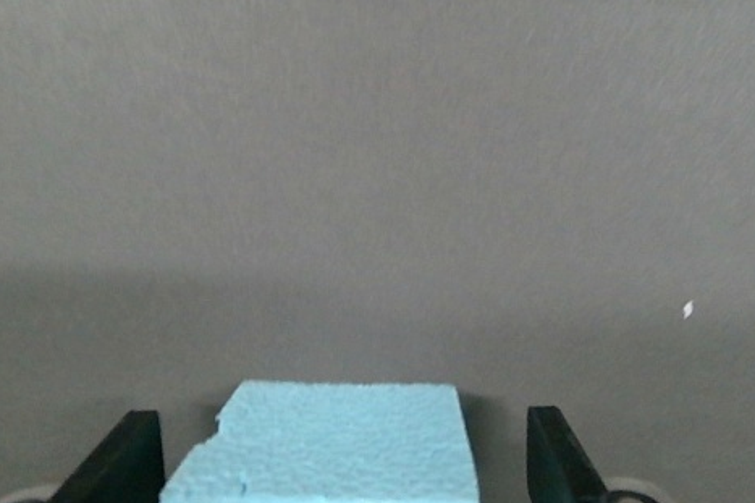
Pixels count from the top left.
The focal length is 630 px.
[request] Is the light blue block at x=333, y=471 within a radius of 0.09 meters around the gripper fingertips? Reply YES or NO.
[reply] YES.
